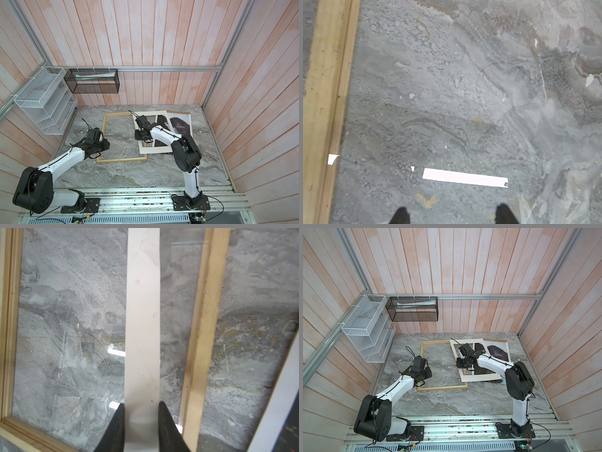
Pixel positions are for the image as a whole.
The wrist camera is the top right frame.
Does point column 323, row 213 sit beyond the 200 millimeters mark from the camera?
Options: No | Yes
No
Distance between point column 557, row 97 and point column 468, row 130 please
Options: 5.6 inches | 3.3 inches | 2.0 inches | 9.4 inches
3.3 inches
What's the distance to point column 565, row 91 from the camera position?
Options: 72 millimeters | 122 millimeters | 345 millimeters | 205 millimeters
205 millimeters
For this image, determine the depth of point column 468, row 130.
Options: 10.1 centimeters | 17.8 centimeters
17.8 centimeters
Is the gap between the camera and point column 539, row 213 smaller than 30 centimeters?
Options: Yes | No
Yes
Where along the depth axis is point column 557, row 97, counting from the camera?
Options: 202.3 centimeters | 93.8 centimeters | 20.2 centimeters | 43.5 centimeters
20.2 centimeters
